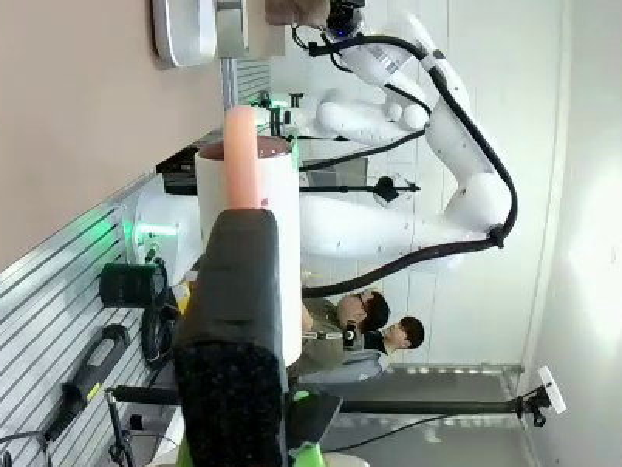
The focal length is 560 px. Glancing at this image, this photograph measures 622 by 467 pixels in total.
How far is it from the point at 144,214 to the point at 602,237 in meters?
3.010

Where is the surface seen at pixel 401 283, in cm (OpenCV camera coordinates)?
(73.5, 39.7, 446.5)

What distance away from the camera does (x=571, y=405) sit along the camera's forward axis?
10.925 feet

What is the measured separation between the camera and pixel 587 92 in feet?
11.343

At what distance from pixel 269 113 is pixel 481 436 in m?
2.821

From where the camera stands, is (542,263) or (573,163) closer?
(573,163)

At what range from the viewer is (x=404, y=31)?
3.744 feet

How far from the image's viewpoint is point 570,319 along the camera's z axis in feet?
11.859

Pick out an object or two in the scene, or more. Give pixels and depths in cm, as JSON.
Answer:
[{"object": "thin pink stick", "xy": [239, 152], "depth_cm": 16.2}]

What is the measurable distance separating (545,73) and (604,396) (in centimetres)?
238.0

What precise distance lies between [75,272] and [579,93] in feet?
12.292

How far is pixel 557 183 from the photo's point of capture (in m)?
4.073

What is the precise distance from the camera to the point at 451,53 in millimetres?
3982

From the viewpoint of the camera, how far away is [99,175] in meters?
0.604

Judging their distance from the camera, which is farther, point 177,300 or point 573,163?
point 573,163

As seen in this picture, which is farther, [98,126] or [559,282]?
[559,282]

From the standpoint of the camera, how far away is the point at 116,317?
0.984 metres

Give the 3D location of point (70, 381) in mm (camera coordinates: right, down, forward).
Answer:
(-370, 225, 785)
